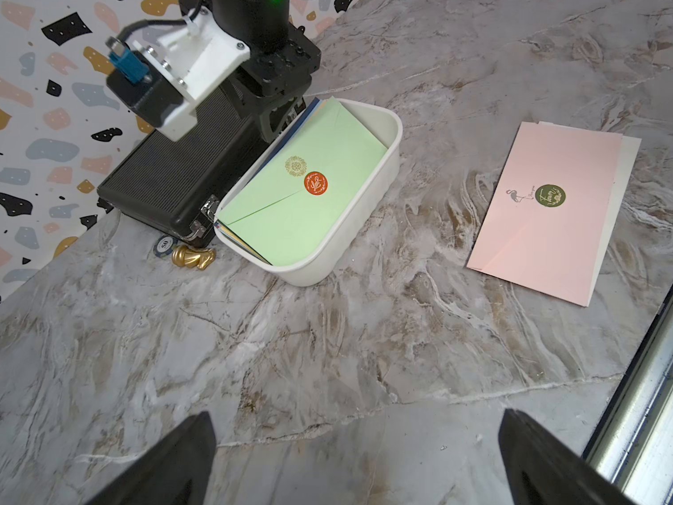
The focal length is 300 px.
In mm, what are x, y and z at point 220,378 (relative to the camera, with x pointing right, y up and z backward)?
(-126, -130, -337)

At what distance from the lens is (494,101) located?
422 millimetres

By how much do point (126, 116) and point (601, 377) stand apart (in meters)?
0.730

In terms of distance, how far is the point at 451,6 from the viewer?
578mm

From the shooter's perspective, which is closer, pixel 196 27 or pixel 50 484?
pixel 196 27

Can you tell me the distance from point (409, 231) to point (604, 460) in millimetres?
253

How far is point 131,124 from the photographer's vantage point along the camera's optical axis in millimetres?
555

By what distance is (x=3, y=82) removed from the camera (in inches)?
17.40

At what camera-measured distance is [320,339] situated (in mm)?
324

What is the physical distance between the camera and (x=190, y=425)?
88 mm

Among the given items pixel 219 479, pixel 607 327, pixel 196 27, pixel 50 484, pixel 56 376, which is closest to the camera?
pixel 196 27

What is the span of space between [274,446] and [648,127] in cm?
53.1

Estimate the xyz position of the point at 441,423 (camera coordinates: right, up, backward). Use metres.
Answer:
(0.093, -0.141, -0.254)

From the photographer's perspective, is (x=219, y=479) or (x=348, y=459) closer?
(x=348, y=459)

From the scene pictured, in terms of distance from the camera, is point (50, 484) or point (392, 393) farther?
point (50, 484)

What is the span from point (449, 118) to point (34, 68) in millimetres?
588

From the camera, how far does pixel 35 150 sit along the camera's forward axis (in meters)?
0.488

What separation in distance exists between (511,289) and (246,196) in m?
0.303

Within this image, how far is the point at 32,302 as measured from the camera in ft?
1.607

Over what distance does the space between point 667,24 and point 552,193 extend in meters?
0.341

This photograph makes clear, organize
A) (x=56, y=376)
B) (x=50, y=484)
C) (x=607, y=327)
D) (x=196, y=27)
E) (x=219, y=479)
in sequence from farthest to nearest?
(x=56, y=376), (x=50, y=484), (x=219, y=479), (x=607, y=327), (x=196, y=27)

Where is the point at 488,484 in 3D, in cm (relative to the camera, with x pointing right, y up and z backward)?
(12.1, -17.2, -22.5)

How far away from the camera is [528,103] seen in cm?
40.2
